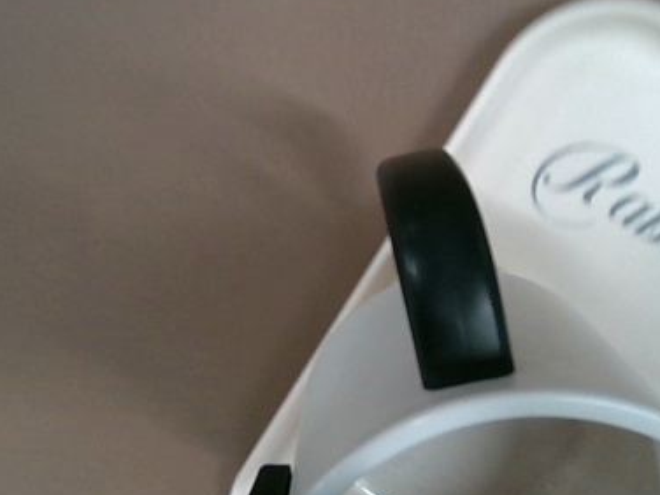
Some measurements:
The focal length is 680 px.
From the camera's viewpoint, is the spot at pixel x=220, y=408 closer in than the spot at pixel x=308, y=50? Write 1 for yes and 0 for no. 0
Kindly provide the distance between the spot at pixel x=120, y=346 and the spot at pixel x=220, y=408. Around 0.040 m.
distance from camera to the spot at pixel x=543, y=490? About 0.199 m from the camera.
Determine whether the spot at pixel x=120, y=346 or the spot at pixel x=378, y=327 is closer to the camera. The spot at pixel x=378, y=327 sits closer.
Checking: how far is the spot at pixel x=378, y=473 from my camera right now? It's roughly 0.203 m from the lens.
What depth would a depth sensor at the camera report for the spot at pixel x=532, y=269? It's about 0.212 m away.
